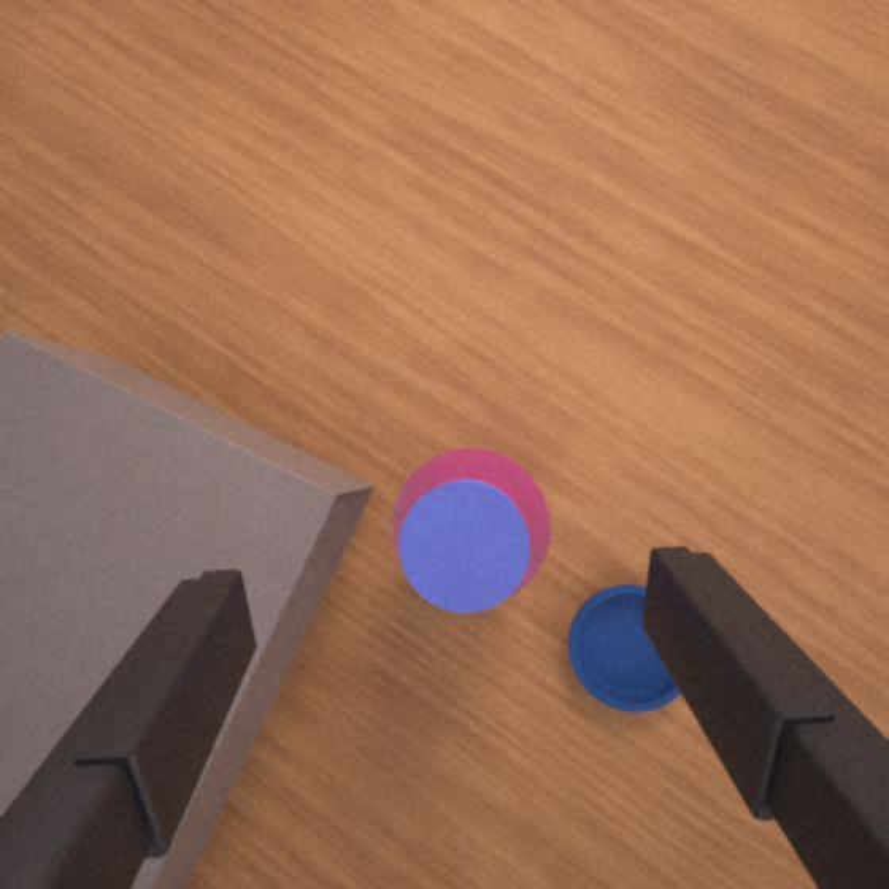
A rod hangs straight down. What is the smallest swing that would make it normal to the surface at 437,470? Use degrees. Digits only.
65
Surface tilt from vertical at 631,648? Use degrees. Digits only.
90
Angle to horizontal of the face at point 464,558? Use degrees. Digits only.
0
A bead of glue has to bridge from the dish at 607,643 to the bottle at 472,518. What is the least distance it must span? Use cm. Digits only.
4
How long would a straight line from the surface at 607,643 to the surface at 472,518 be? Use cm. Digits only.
14
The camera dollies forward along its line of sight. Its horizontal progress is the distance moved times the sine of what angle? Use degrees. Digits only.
6
